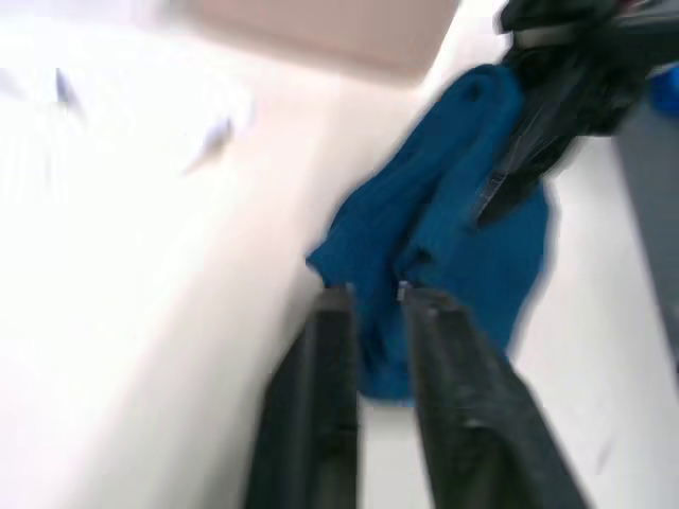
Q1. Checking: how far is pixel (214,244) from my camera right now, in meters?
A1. 0.23 meters

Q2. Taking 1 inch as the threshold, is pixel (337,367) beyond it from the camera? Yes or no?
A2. yes

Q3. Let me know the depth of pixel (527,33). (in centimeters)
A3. 15 centimeters

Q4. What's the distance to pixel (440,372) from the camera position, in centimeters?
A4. 7 centimeters

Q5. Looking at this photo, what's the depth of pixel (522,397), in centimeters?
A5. 6 centimeters

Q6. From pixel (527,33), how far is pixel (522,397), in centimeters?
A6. 14 centimeters

